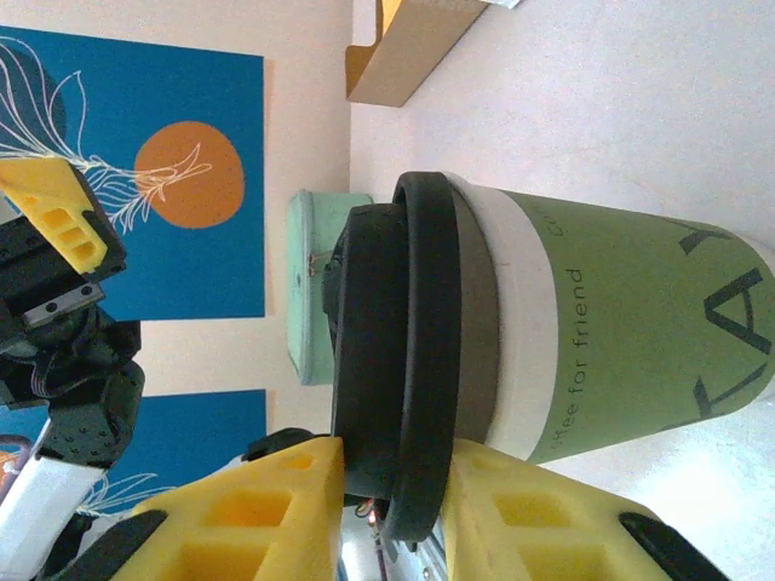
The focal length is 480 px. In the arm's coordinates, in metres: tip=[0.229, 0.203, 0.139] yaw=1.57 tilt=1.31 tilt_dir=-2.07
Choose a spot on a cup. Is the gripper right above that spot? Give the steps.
Cup: pixel (606, 339)
Going straight down, the gripper lands at: (392, 460)
Error right in the picture: about 0.001 m
Error up in the picture: about 0.023 m
Picture right, in the arm's axes = (cos(yaw), sin(yaw)) = (cos(1.57), sin(1.57)) = (0.001, 1.000)
Picture up, in the arm's axes = (-sin(yaw), cos(yaw)) = (-1.000, 0.001)
Move = error right * picture right + error up * picture up = 0.001 * (0.001, 1.000) + 0.023 * (-1.000, 0.001) = (-0.023, 0.001) m
Goal = tip + move = (0.229, 0.203) + (-0.023, 0.001) = (0.206, 0.204) m
Distance to move = sqrt((-0.023)^2 + 0.001^2) = 0.023 m
Lined up (within 0.02 m)? 0.023 >= 0.02, so no
